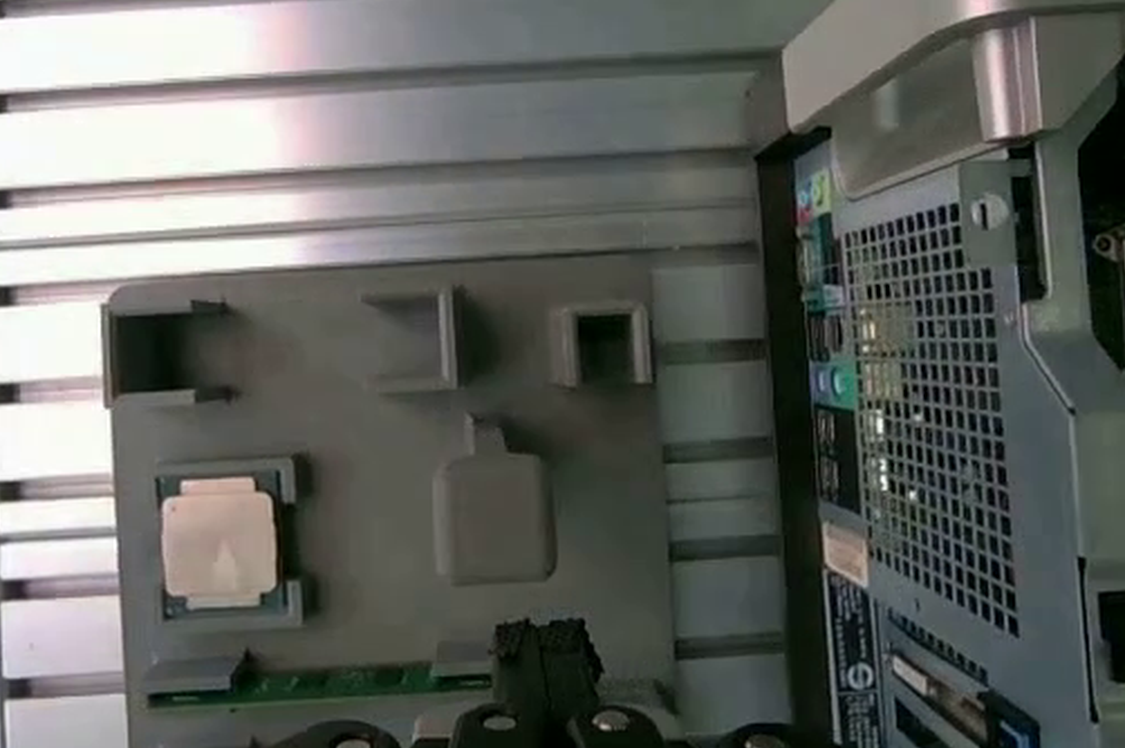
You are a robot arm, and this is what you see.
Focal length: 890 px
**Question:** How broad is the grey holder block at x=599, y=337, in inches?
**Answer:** 1.3 inches.

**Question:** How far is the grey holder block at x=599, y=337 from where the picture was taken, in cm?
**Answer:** 34.3 centimeters.

